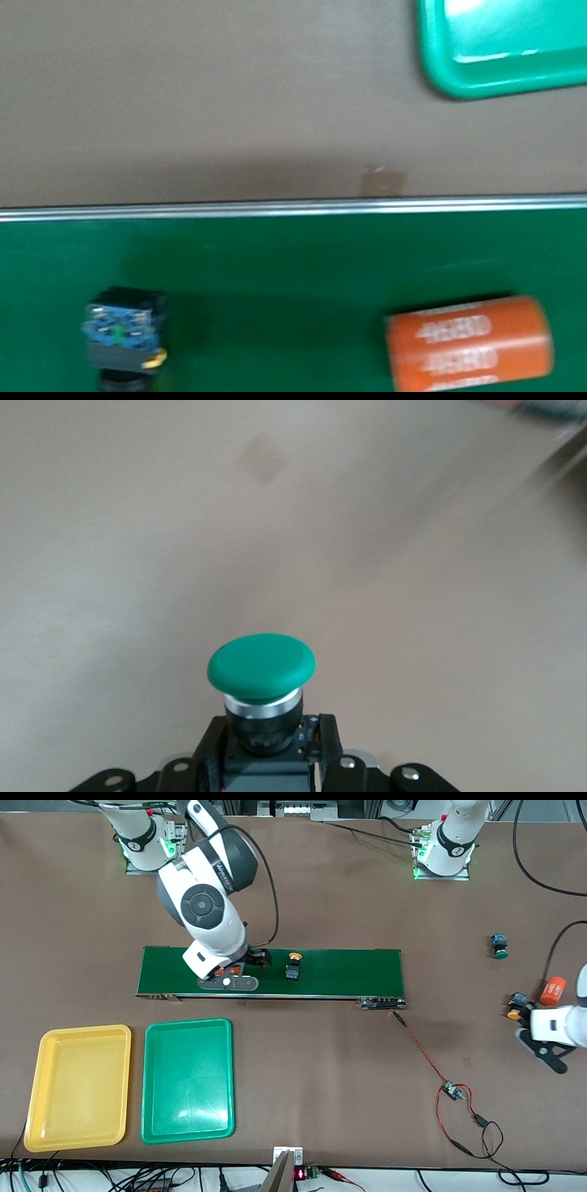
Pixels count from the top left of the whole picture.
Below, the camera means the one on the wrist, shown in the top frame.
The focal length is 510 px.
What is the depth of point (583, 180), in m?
0.343
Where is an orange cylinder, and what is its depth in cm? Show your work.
Position in the image: (469, 345)
Edge pixels: (389, 356), (551, 333)
Size in pixels = √((551 - 389)² + (356 - 333)²) = 164 px
Physical size ≈ 8.8 cm
Distance = focal length × physical size / size in pixels = 510 × 8.8 / 164 = 27.4 cm
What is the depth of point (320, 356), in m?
0.306
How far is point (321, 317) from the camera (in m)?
0.300
